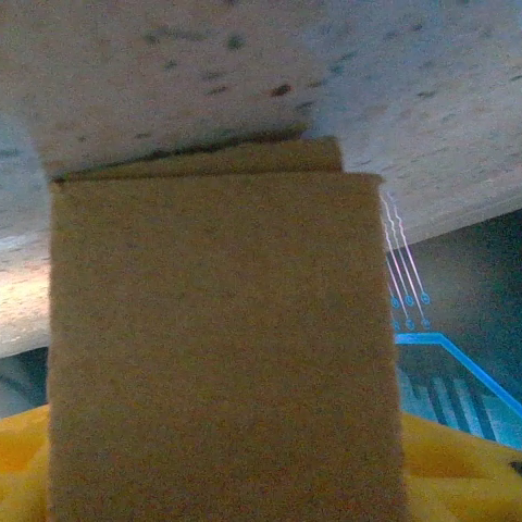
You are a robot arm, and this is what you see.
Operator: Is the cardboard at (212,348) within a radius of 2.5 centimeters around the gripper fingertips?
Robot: No.
